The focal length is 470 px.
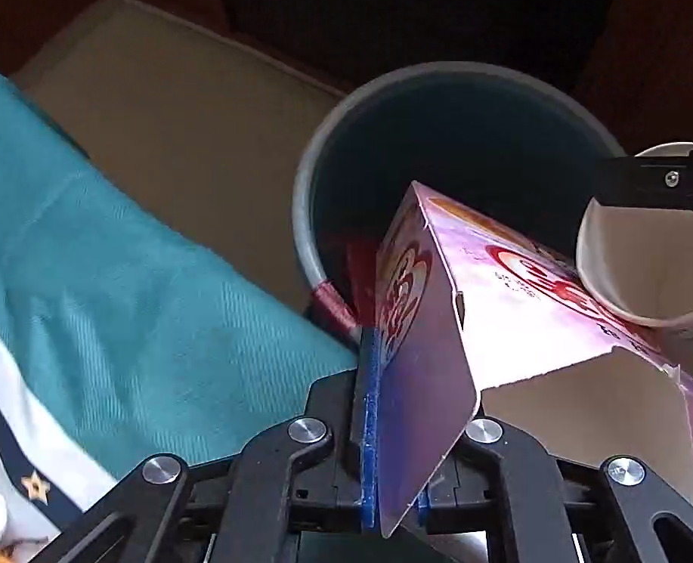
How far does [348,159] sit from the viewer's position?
318 mm

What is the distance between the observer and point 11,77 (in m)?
0.84

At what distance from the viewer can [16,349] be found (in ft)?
0.64

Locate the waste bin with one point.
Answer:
(312, 159)

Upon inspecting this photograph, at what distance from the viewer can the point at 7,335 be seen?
19.9cm

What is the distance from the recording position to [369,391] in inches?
3.83

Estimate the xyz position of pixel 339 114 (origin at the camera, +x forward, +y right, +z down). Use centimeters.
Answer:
(28.9, -0.6, -10.8)

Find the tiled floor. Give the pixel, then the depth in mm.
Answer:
(161, 91), 858 mm

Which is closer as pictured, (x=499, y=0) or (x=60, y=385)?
(x=60, y=385)

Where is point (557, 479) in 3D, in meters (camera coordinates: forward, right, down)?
(0.064, 0.032, 0.032)

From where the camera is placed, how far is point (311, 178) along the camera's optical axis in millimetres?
271

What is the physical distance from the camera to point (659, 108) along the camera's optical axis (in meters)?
0.38

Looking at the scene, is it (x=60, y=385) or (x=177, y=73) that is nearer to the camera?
(x=60, y=385)

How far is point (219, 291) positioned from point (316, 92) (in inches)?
28.15

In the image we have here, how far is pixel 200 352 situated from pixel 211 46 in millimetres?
905

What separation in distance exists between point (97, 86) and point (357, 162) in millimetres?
864

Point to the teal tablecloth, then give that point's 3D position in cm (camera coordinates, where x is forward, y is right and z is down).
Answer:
(100, 264), at (20.7, -12.1, -0.5)

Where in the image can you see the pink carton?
(524, 332)

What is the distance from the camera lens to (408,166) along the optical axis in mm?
377

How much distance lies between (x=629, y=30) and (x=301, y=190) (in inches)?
13.60

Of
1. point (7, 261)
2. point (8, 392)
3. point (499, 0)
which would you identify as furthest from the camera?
point (499, 0)
